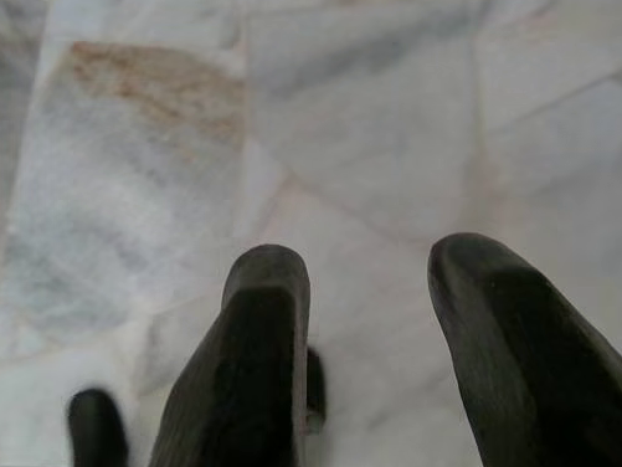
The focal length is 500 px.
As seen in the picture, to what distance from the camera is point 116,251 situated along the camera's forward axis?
0.674 m

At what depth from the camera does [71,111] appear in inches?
27.71

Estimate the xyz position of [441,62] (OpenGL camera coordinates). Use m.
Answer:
(0.177, 0.231, -0.680)

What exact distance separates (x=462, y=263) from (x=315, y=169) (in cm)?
59.3

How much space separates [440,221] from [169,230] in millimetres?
360

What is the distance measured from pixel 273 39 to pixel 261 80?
0.061 meters

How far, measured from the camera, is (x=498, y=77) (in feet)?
2.215

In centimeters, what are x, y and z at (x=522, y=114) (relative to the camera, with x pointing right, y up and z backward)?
(28.3, 15.9, -66.7)

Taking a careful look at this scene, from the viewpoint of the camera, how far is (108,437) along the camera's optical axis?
625 millimetres

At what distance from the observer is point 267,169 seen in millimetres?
675

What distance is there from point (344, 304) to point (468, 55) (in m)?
0.377

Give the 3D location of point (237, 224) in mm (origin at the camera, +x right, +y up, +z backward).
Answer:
(-98, 12, -668)

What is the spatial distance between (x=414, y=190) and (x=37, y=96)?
54.0 centimetres

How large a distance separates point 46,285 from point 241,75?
389mm

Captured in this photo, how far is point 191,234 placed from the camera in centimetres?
67.0

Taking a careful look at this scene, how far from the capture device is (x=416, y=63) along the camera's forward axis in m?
0.682

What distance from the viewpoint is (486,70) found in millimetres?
677

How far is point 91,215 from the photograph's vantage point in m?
0.683
